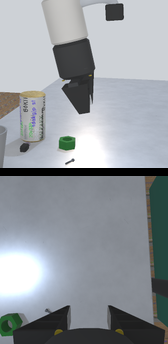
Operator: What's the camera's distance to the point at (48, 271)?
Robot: 303 mm
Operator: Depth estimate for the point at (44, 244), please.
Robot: 309 mm
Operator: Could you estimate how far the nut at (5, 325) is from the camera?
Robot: 297 mm
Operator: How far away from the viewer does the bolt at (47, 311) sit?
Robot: 292 mm
